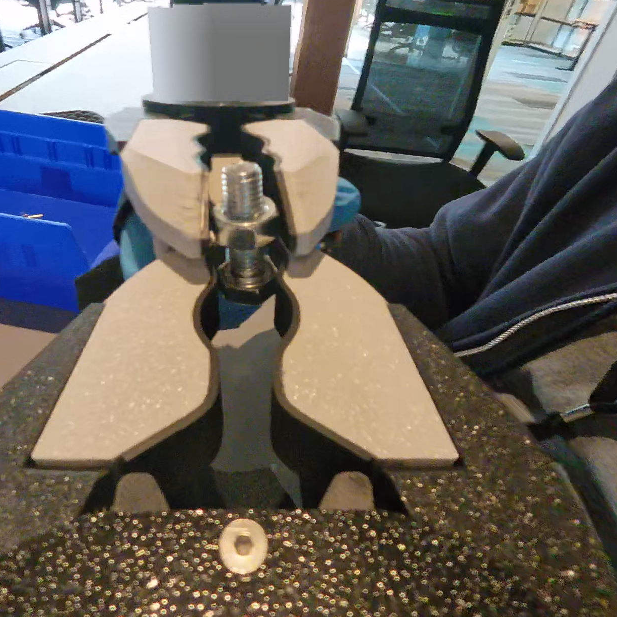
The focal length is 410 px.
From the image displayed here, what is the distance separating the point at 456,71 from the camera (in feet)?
4.985

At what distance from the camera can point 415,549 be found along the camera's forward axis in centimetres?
5.4

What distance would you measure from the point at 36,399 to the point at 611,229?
29.9 cm

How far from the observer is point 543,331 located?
0.905 feet

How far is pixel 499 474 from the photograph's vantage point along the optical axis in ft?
0.223

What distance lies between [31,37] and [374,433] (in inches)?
217.77

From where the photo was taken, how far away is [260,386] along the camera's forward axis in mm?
330

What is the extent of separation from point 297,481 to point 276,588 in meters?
0.247

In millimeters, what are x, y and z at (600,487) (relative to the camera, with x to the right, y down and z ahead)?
(138, 85, 232)

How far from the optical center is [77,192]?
0.464m

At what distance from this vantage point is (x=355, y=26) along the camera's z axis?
4587mm

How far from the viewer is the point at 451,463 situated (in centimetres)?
6.9

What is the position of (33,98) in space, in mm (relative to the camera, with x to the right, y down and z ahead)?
(-558, -425, 710)

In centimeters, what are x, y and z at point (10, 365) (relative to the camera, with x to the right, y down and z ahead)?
(-23.5, 4.5, 29.0)

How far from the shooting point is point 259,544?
5.3cm
